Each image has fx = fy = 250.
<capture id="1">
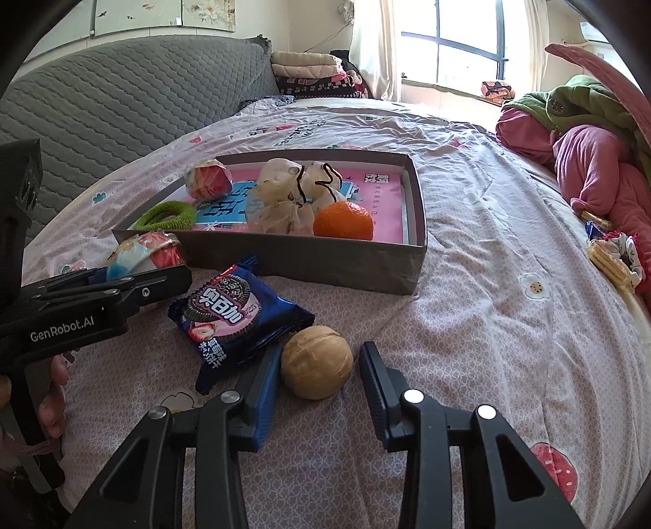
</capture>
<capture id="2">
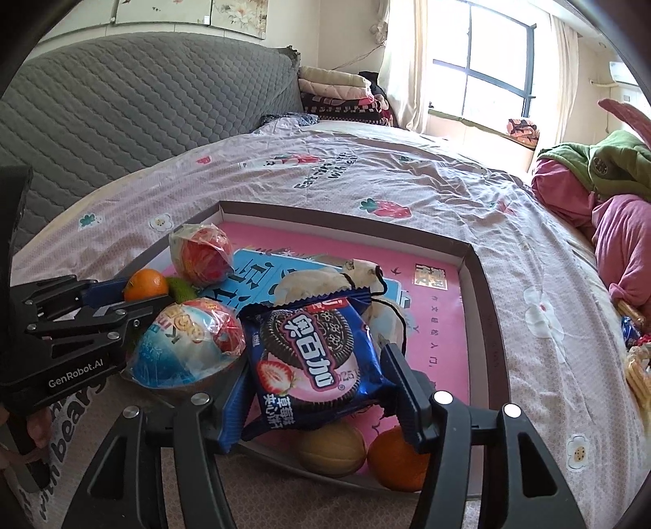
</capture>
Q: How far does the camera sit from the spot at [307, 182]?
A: The camera is 406 millimetres from the spot at [307, 182].
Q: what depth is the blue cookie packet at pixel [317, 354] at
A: Approximately 95 millimetres.
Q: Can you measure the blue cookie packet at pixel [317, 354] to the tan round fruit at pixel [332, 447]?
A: Close to 41 millimetres.
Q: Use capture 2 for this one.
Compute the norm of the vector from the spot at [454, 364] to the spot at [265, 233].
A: Around 230 millimetres, point to point.
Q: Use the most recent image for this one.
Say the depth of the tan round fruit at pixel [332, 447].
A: 86 millimetres or so.
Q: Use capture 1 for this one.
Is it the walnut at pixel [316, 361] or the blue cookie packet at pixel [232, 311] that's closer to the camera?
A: The walnut sits closer.
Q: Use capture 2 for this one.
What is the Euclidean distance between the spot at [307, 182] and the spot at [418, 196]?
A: The distance is about 193 millimetres.
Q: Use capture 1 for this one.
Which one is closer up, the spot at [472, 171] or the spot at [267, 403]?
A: The spot at [267, 403] is closer.
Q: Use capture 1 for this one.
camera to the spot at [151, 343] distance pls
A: Maybe 135 millimetres.
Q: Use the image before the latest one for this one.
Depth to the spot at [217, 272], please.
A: Around 183 millimetres.
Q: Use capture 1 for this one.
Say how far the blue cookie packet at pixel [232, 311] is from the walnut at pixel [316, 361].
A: Straight line: 51 millimetres.
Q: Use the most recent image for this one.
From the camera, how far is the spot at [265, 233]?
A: Estimated at 275 millimetres.
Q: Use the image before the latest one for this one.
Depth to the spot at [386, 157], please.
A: The spot at [386, 157] sits about 299 millimetres away.
